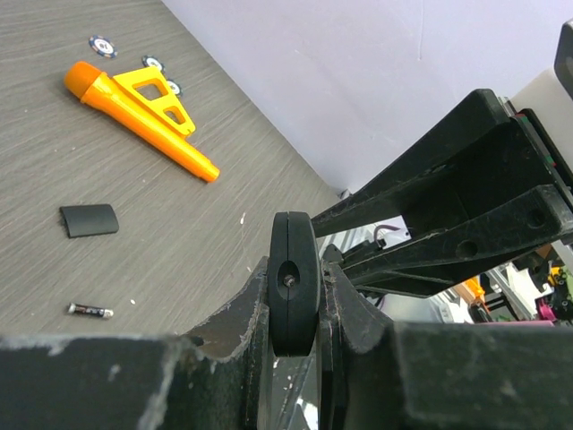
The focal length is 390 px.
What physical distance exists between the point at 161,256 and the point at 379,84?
539 mm

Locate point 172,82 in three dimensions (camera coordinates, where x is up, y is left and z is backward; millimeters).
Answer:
(229, 196, -680)

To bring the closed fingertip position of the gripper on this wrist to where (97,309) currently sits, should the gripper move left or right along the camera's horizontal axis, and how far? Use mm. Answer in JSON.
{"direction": "left", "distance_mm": 200}

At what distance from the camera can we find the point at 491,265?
0.195 meters

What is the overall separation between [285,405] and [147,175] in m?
0.364

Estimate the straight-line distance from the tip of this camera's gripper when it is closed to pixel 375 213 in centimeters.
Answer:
9.0

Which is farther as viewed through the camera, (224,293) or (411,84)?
(411,84)

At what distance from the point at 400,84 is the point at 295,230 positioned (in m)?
0.740

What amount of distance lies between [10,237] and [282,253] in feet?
1.325

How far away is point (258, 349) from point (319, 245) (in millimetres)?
678

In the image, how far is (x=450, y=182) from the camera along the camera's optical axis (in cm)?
21.2

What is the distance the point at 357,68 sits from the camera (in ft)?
2.508

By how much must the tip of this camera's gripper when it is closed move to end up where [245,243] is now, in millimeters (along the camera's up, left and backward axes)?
(-26, 68, -463)

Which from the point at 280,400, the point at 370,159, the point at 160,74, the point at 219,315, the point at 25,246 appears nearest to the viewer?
the point at 219,315

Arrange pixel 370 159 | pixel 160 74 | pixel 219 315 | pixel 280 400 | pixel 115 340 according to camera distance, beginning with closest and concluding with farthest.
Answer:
1. pixel 115 340
2. pixel 219 315
3. pixel 280 400
4. pixel 160 74
5. pixel 370 159

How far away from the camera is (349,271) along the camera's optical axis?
0.203 meters

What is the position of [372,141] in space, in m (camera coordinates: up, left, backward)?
(0.159, -0.189, -0.834)

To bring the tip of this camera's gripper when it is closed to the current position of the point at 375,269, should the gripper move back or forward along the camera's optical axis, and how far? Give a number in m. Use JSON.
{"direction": "forward", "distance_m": 0.048}

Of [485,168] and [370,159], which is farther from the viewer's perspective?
[370,159]

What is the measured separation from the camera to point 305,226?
10.2 cm

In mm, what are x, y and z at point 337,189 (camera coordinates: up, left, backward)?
(60, -124, -915)

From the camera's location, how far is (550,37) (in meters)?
0.638

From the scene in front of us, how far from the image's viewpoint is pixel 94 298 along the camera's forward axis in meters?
0.420

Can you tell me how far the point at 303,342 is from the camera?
0.097 m

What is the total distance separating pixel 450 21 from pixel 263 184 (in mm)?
447

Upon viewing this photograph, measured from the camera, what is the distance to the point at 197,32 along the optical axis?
2.673 ft

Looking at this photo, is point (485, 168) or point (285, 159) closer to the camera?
point (485, 168)
